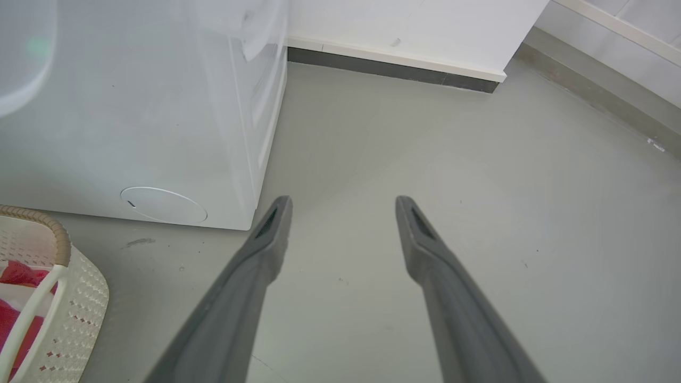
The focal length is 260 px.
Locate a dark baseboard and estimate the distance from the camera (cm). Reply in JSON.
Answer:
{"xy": [393, 67], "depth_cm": 83.7}

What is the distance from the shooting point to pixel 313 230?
50.1 cm

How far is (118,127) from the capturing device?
9.92 inches

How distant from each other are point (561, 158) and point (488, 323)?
3.063 feet

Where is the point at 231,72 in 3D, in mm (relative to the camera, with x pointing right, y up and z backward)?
(-106, 112, -252)

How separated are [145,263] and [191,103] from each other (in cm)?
32.5

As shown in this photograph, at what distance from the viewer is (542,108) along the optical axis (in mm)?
904

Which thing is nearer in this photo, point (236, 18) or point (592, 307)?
point (236, 18)

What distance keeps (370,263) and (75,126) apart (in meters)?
0.44

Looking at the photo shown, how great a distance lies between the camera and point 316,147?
63.4cm

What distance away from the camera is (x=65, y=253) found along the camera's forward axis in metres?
0.27

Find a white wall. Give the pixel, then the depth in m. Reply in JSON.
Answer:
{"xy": [414, 27], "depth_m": 0.740}

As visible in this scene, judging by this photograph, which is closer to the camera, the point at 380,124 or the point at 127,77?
the point at 127,77

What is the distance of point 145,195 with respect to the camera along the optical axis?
1.166ft

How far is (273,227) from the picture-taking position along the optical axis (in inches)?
3.59

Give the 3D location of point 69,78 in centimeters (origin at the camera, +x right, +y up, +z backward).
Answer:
(-22.4, 9.1, -20.6)

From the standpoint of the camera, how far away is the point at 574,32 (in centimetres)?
114.4

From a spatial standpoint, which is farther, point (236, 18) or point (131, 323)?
point (131, 323)

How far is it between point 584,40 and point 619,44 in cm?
13.2
